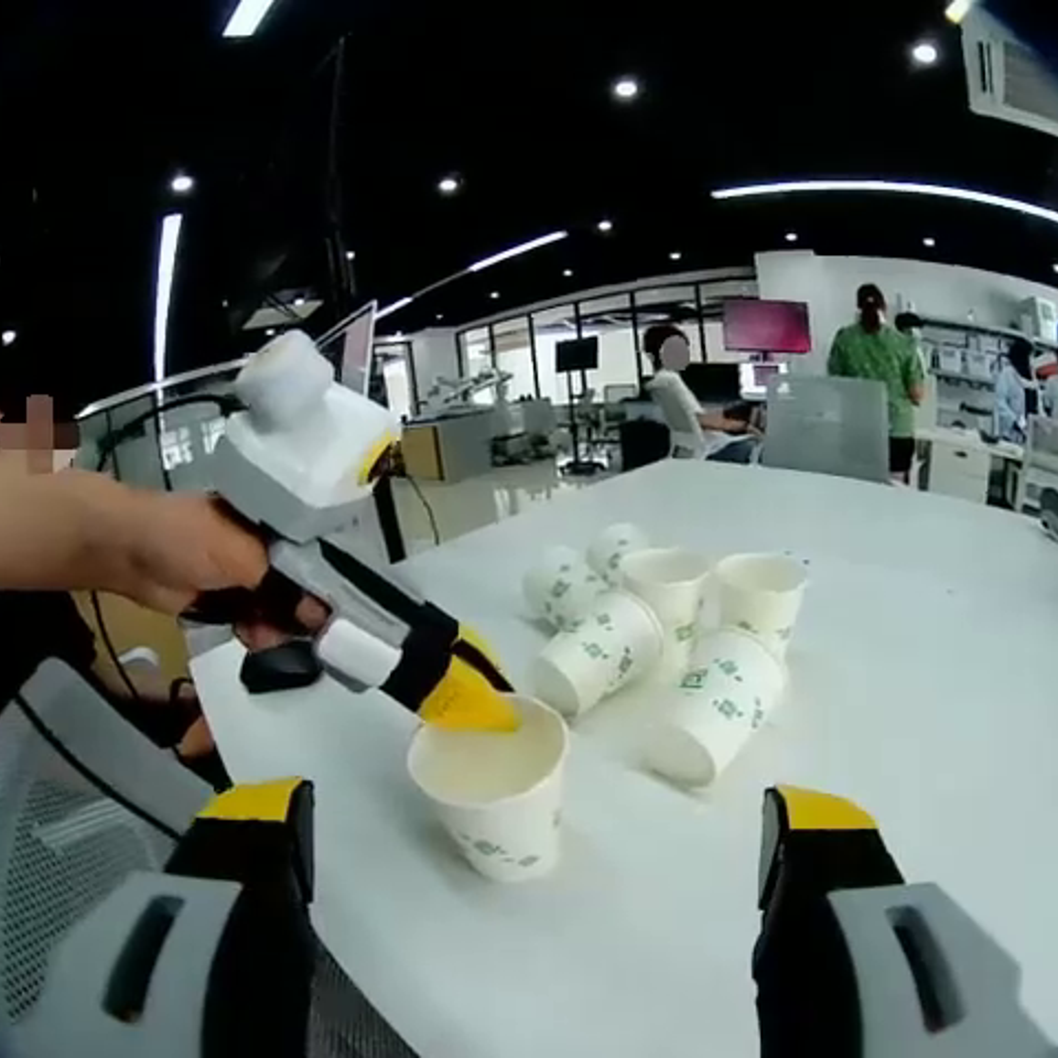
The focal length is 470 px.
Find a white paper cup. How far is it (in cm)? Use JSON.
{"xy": [611, 649], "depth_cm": 31.3}
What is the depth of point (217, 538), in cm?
15.7
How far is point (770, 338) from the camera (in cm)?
243.3
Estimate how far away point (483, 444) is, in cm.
509.9
